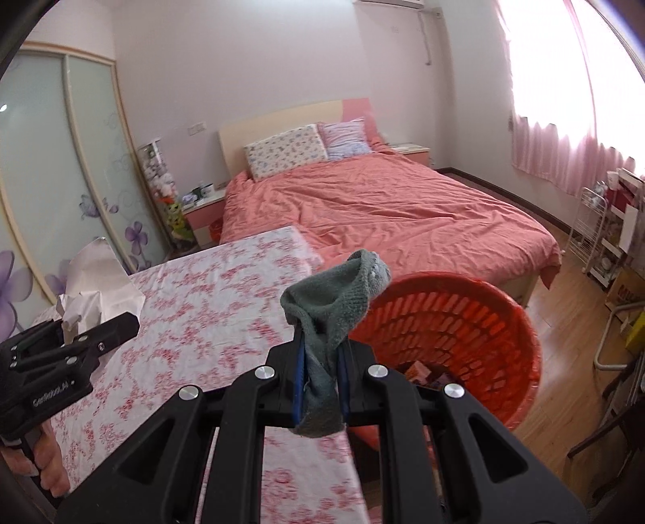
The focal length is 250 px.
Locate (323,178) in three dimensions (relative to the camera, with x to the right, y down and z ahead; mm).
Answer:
(10, -603, 1700)

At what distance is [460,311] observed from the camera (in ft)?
1.171

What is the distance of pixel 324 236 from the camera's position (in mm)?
1007

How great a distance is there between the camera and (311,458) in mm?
175

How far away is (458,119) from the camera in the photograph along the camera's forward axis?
224.7 centimetres

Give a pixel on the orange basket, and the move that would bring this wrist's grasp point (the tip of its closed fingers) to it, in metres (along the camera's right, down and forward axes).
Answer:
[464, 319], offset (0.234, 0.055, 0.227)

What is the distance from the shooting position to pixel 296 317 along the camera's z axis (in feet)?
0.365

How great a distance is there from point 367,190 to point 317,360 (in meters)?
1.397

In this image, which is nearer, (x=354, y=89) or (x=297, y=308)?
(x=297, y=308)

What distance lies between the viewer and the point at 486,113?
1822 mm

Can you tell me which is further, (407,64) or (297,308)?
(407,64)

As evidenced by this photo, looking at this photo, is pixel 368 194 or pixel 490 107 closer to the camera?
pixel 368 194

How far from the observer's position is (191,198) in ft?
6.270

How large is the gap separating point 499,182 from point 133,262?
3508mm

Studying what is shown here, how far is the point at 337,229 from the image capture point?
103.3 cm

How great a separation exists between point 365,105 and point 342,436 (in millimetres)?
2590

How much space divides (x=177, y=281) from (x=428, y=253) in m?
0.726

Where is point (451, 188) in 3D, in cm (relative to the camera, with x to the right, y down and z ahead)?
(73.2, -42.4, 122.2)
